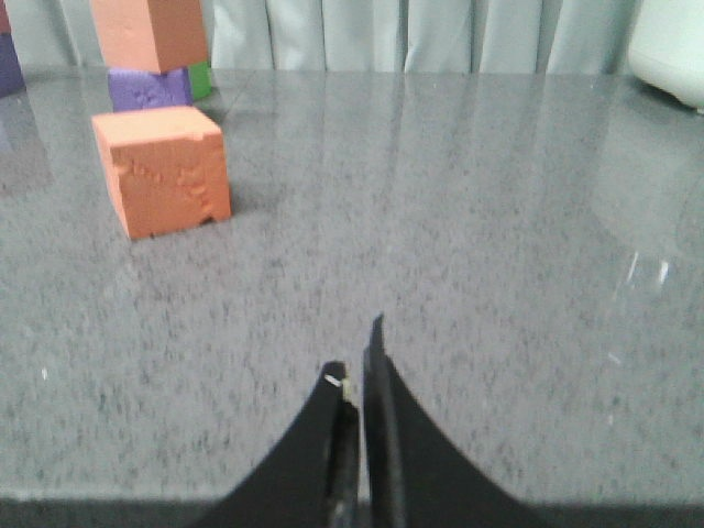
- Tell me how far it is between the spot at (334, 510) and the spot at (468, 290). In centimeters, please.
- ~22.6 cm
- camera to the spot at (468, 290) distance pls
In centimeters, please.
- ~28.1 cm
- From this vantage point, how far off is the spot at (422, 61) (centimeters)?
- ~71.6 cm
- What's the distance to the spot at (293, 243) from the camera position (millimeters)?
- ~322 mm
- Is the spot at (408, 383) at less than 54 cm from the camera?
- Yep
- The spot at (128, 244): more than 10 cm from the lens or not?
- Yep
